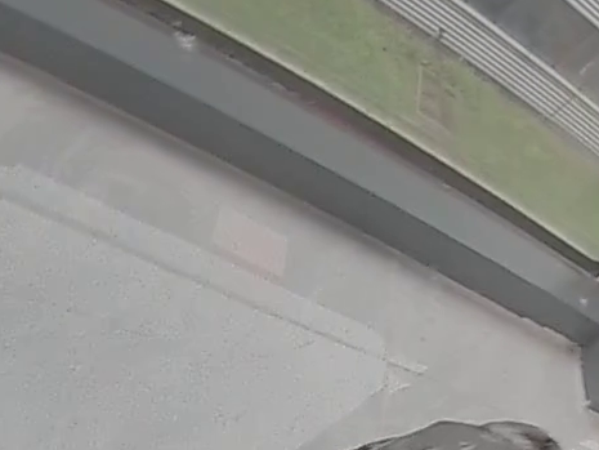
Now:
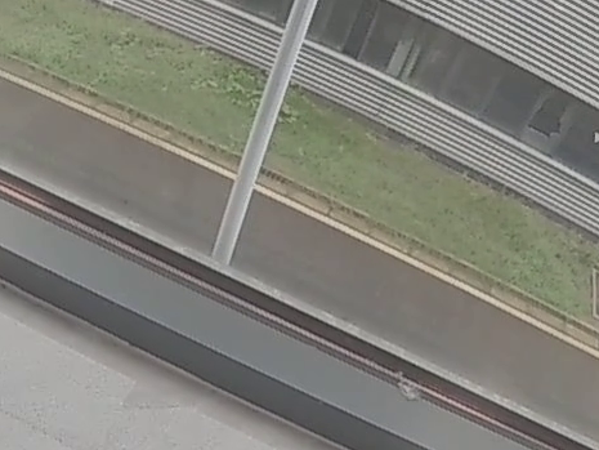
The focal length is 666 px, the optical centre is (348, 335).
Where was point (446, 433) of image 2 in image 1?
[227, 91]
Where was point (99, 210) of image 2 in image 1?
out of view
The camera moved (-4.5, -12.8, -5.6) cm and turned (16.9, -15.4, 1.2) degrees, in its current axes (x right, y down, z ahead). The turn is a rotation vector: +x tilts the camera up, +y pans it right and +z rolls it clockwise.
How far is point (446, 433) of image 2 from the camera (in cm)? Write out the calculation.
Match in image 1: (227, 91)
Lens distortion: too large to triangulate
Depth ≈ 61.5 cm
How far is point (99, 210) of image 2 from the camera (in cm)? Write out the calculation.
Match in image 1: out of view, so can't triangulate
Depth ≈ 63.0 cm
